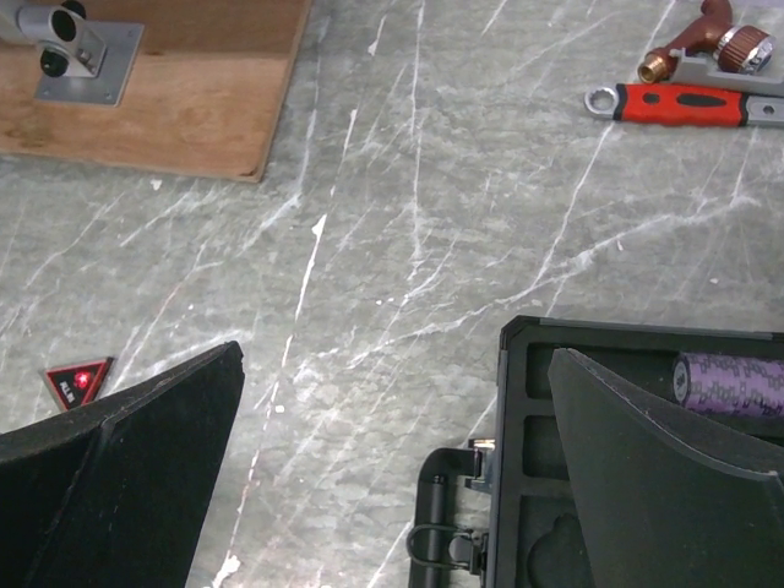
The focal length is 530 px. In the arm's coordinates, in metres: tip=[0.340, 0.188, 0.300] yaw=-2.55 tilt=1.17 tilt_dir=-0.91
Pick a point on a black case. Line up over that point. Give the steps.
Black case: at (524, 551)
Spot straight below the gripper: (466, 420)
Error right in the picture ≈ 0.040 m
Error up in the picture ≈ -0.088 m
Picture right, in the arm's axes = (cos(yaw), sin(yaw)) = (cos(-2.55), sin(-2.55)) = (-0.830, -0.558)
Picture up, in the arm's axes = (-sin(yaw), cos(yaw)) = (0.558, -0.830)
Move = error right · picture right + error up · picture up = 0.040 · (-0.830, -0.558) + (-0.088) · (0.558, -0.830) = (-0.082, 0.051) m
Target = tip + move = (0.340, 0.188) + (-0.082, 0.051) = (0.258, 0.239) m
Length of the move = √((-0.082)² + 0.051²) = 0.097 m
Lined up to begin with (within 0.02 m)? 0.097 ≥ 0.02, so no
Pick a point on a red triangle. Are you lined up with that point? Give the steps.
Red triangle: at (74, 380)
Spot straight below the gripper: (466, 420)
Error right in the picture ≈ -0.347 m
Error up in the picture ≈ 0.036 m
Picture right, in the arm's axes = (cos(yaw), sin(yaw)) = (cos(-2.55), sin(-2.55)) = (-0.830, -0.558)
Picture up, in the arm's axes = (-sin(yaw), cos(yaw)) = (0.558, -0.830)
Move = error right · picture right + error up · picture up = -0.347 · (-0.830, -0.558) + 0.036 · (0.558, -0.830) = (0.308, 0.164) m
Target = tip + move = (0.340, 0.188) + (0.308, 0.164) = (0.648, 0.352) m
Length of the move = √(0.308² + 0.164²) = 0.349 m
Lined up (within 0.02 m)? 0.349 ≥ 0.02, so no
